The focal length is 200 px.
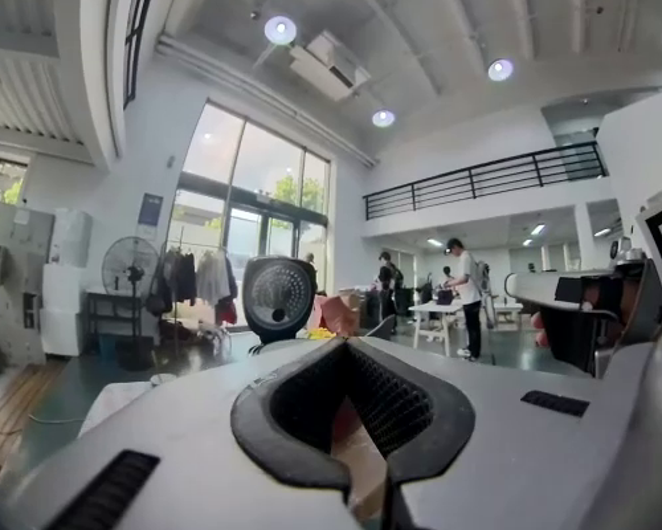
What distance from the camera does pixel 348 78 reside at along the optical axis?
2.663 metres

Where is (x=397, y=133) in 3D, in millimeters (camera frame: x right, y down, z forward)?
(1946, -3836, 4922)

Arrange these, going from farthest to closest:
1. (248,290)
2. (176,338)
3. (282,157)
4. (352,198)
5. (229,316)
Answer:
(352,198) > (282,157) > (229,316) > (176,338) > (248,290)

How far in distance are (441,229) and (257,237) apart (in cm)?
422.4

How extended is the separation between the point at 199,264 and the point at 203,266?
79 mm

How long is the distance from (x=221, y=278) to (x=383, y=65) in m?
5.509

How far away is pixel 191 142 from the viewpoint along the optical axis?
273.1 centimetres

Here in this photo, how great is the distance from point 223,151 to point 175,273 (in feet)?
7.850

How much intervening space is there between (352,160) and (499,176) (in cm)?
392.2

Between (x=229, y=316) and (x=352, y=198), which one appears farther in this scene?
(x=352, y=198)

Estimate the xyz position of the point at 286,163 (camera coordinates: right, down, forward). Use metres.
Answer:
(-1.054, -2.326, 4.237)

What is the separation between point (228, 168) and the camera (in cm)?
329.4

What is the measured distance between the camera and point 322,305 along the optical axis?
3097 millimetres

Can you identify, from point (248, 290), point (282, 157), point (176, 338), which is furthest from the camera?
point (282, 157)

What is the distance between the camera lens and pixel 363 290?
4486mm

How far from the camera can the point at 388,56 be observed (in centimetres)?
291.2

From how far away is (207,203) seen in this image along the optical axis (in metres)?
3.087

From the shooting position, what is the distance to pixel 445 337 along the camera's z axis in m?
2.158

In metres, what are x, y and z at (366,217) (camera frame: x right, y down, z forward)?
(1.039, -1.388, 5.755)

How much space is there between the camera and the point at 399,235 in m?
5.263

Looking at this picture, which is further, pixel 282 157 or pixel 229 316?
pixel 282 157

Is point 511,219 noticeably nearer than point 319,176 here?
Yes

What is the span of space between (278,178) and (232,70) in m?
2.335
